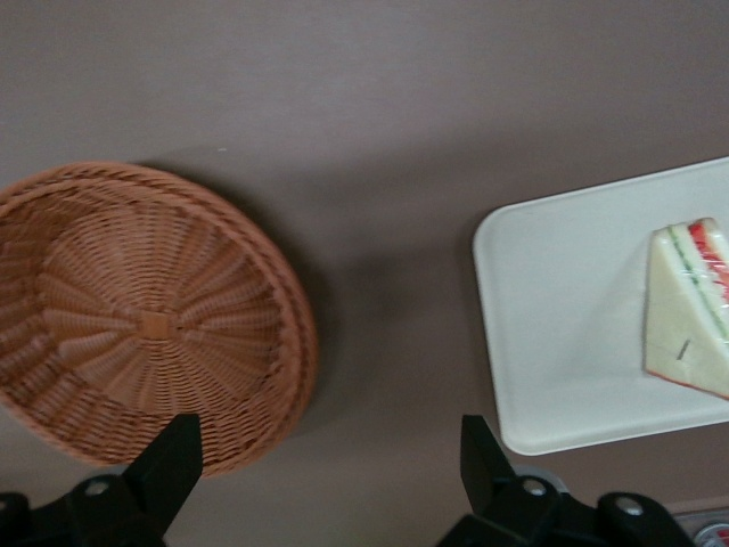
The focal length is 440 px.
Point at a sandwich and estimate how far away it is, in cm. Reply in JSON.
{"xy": [690, 307], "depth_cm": 36.1}
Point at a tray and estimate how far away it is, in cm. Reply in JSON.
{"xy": [558, 319], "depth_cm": 40.7}
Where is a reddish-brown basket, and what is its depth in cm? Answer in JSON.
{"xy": [147, 319], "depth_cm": 39.4}
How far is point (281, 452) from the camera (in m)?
0.468
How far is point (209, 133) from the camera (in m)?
0.350
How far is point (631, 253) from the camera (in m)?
0.384
